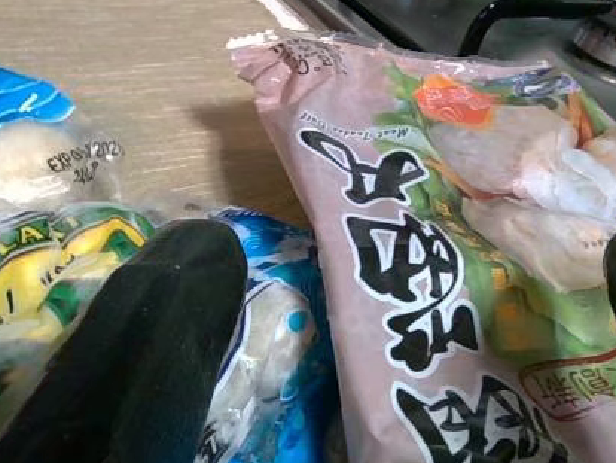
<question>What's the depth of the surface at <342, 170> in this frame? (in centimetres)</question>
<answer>14.5 cm, roughly.</answer>
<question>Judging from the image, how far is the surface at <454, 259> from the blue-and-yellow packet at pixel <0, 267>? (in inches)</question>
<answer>Close to 3.4 in.</answer>
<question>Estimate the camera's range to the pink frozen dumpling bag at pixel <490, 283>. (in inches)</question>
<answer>Its depth is about 5.1 in.</answer>
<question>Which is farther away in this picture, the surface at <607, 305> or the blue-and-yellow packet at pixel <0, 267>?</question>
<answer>That's the surface at <607, 305>.</answer>
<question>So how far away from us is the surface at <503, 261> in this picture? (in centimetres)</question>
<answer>Somewhere near 13.7 cm.</answer>
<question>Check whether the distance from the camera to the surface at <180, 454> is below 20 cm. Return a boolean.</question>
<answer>true</answer>
